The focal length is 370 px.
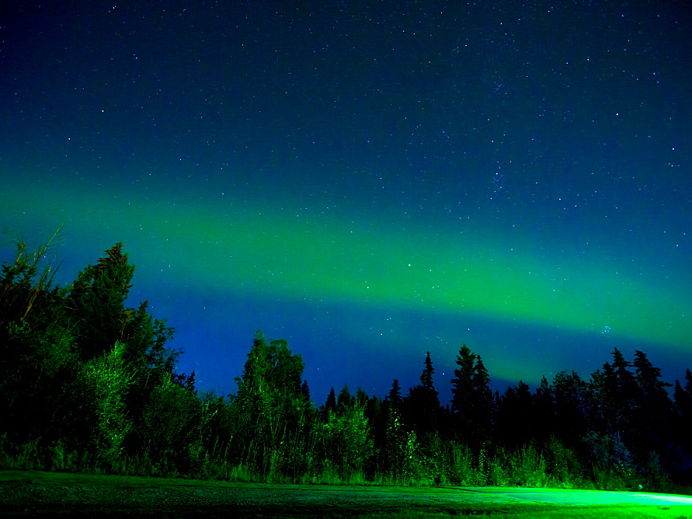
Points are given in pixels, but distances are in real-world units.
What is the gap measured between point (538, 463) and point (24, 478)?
58.1 feet

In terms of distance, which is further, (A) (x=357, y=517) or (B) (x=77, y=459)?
(B) (x=77, y=459)

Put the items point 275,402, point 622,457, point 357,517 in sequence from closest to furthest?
1. point 357,517
2. point 275,402
3. point 622,457

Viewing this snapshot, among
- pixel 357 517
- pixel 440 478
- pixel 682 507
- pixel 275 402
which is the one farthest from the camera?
pixel 275 402

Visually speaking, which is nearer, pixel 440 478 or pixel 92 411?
pixel 92 411

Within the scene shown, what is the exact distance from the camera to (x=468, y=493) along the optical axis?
8.47 meters

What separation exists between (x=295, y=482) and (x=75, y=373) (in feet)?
23.8

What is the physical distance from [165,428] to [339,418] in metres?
5.73

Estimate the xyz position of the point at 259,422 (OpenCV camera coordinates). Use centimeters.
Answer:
(-315, 599, 1381)

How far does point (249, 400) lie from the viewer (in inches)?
592

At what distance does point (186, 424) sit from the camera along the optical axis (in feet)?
39.1

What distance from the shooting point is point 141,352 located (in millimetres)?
26168

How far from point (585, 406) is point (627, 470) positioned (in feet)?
174

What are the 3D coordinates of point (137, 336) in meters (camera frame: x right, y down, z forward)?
(-15.12, 5.65, 27.50)

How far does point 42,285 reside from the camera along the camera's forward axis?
18.1m

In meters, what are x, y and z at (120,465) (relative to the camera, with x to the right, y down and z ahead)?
(-5.70, 5.24, 9.59)

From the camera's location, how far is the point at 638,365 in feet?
181

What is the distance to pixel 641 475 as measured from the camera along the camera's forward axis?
16974mm

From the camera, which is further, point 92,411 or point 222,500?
point 92,411

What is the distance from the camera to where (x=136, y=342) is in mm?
27265

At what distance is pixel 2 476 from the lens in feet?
18.3

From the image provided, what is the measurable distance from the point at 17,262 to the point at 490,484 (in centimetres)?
2137

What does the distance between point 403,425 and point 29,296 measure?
745 inches
